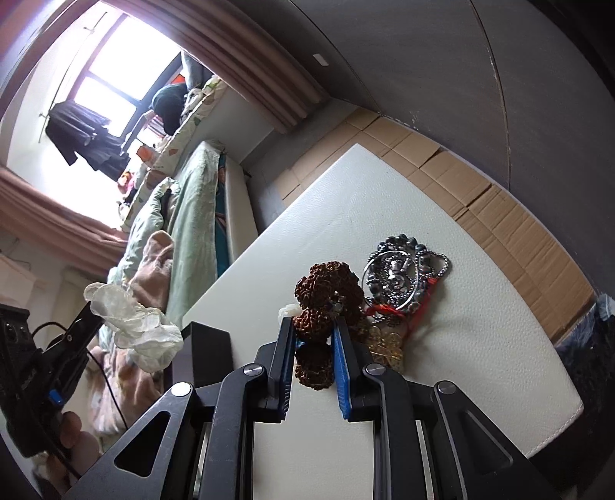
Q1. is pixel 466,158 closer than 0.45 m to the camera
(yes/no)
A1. No

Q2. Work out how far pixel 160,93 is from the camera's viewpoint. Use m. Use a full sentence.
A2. The estimated depth of pixel 160,93 from the camera is 1.262 m.

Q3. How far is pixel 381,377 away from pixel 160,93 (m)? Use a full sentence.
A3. The distance from pixel 381,377 to pixel 160,93 is 2.258 m.

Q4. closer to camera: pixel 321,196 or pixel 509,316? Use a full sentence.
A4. Between pixel 321,196 and pixel 509,316, the one that comes first in depth is pixel 509,316.

